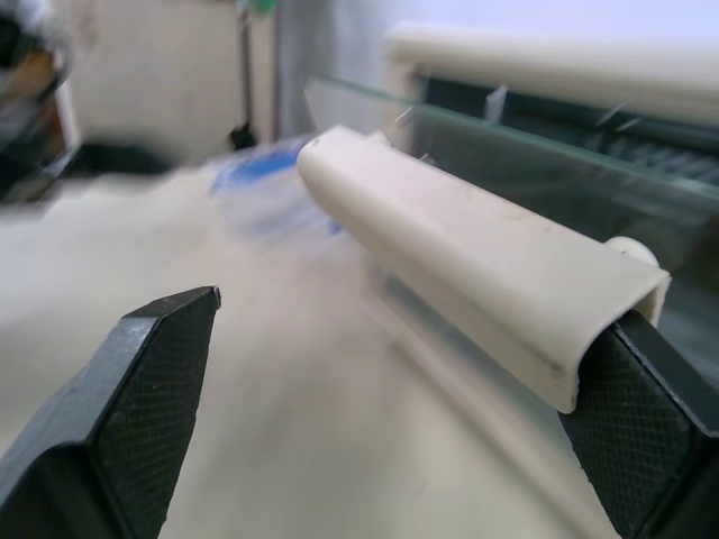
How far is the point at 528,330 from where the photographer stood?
0.250ft

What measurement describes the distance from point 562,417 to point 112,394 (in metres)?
0.07

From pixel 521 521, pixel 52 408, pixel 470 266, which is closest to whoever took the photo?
pixel 52 408

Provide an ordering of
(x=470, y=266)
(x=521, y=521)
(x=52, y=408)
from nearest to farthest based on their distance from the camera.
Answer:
(x=52, y=408)
(x=470, y=266)
(x=521, y=521)

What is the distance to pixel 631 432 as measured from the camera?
6.6 cm

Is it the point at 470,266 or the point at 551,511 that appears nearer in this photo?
the point at 470,266

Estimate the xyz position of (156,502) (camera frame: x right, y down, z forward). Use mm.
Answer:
(-31, 37, 69)

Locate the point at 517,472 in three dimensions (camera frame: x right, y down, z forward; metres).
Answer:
(0.086, 0.107, 0.232)

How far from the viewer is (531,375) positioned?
0.08 m

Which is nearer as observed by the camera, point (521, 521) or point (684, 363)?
point (684, 363)

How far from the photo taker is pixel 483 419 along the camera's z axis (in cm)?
26.1

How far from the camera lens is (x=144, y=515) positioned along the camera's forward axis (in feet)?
0.21

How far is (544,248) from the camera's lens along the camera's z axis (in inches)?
3.41

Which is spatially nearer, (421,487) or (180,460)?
(180,460)

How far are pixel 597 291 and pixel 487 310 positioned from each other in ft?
0.06

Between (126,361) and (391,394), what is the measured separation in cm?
23.0

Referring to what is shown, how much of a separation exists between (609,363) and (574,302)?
0.01 metres

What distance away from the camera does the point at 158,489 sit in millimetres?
70

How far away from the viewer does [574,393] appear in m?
0.08

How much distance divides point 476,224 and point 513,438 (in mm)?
192

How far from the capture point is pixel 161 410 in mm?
71

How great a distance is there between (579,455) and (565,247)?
38 mm

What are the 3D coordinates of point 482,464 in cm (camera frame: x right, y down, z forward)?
(6.9, 10.5, 23.6)
